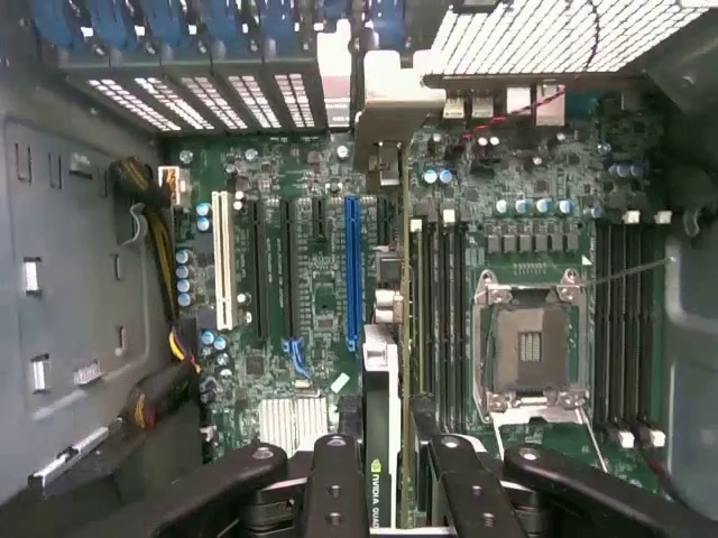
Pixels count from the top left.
How far is the open processor socket at <530, 342> from where the picture was taken, in inches? Digits only. 11.5
Of point <344, 59> and point <601, 172>, which one is farther from the camera? point <601, 172>
Estimate the camera's range to point <651, 119>. (in inches) Digits only. 11.3
